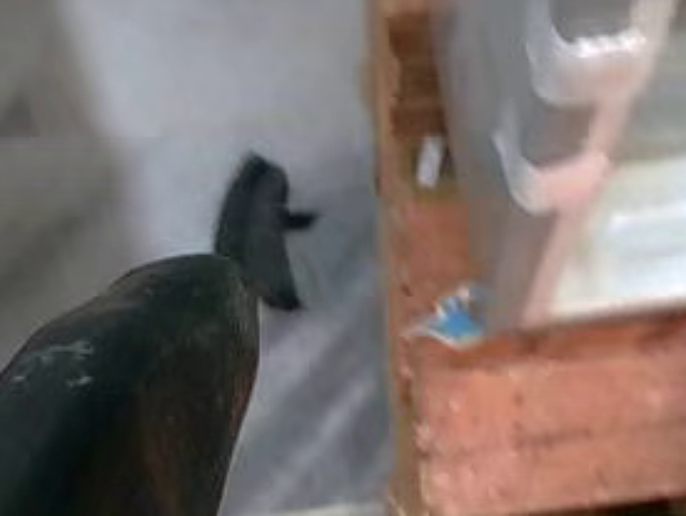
**Question:** Tell me the distance from the viewpoint to the spot at pixel (115, 200).
(a) 33 inches
(b) 68 inches
(c) 137 inches
**Answer:** a

**Question:** Tell me the distance from the viewpoint to the spot at pixel (370, 282).
(a) 17 inches
(b) 9 inches
(c) 31 inches
**Answer:** c

**Question:** Tell me the distance from the viewpoint to the spot at pixel (512, 390).
(a) 16 inches
(b) 25 inches
**Answer:** b

